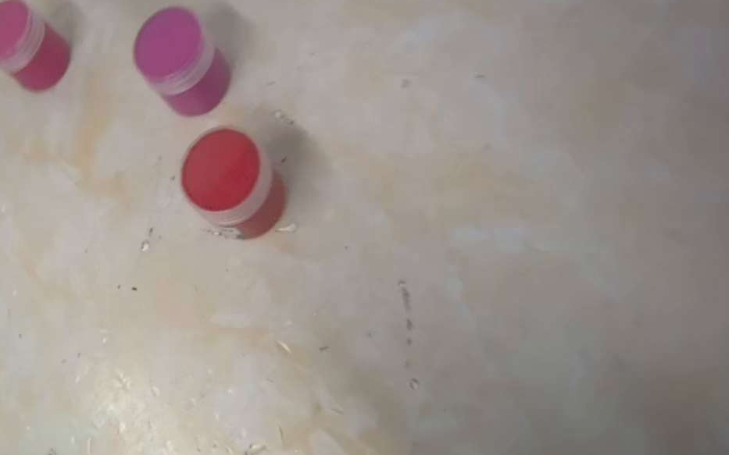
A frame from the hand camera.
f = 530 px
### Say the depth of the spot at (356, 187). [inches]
8.1

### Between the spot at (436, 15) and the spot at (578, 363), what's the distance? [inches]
4.9

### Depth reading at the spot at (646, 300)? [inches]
7.4

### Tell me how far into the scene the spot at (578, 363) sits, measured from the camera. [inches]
7.3

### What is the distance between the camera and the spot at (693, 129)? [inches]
7.8

